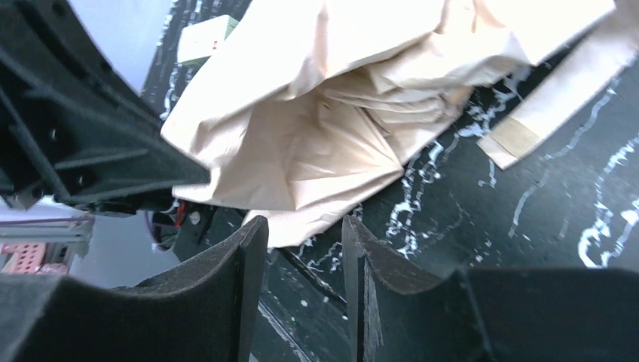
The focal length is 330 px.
the surface at (599, 93) ↔ the surface at (290, 328) distance - 33.4 centimetres
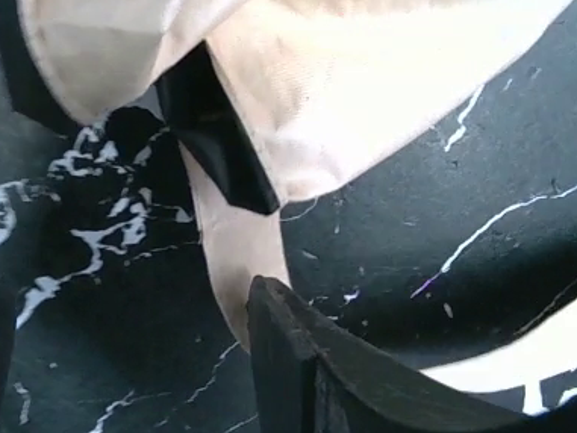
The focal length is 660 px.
the surface at (450, 24) ↔ the surface at (555, 193) distance - 6.9 centimetres
